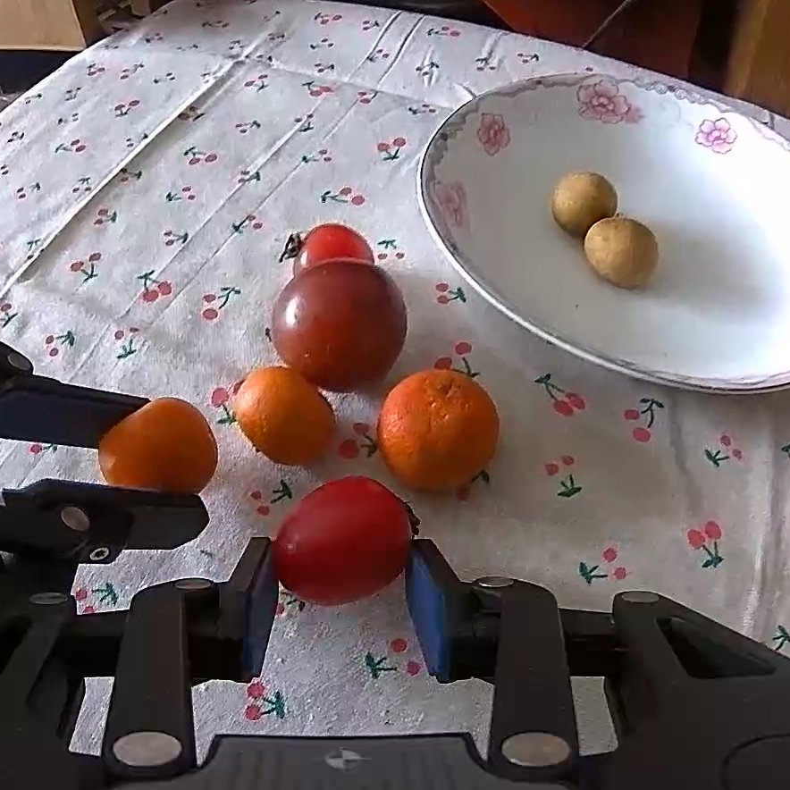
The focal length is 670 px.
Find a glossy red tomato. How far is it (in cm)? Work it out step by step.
Position in the image: (340, 548)
Endpoints: (300, 597), (389, 490)
Size in the image = √((389 − 300)² + (597 − 490)²) = 139 px
True size ≈ 3.0 cm
Distance = focal length × true size ÷ size in the image = 670 × 3.0 ÷ 139 = 14.5 cm
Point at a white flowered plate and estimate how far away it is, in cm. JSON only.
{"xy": [757, 298], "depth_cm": 21.9}
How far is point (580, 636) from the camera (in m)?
0.09
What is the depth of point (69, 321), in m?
0.24
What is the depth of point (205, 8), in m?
0.41
